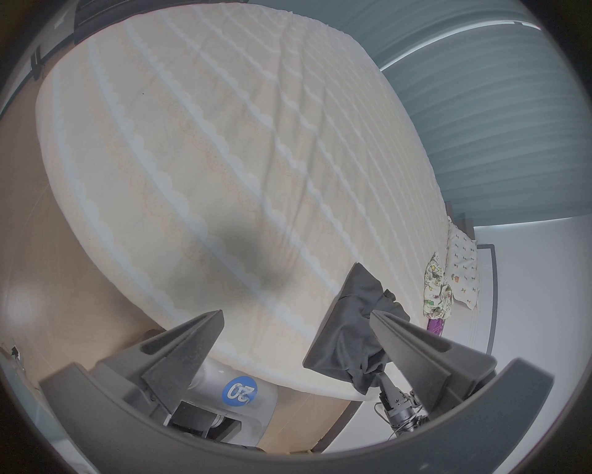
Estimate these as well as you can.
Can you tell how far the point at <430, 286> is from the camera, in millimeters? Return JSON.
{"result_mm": 521}
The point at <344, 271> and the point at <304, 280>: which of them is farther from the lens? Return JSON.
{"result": "point at <344, 271>"}
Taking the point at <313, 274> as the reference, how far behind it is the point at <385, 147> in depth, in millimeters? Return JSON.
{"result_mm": 188}
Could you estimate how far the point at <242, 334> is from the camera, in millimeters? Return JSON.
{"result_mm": 158}
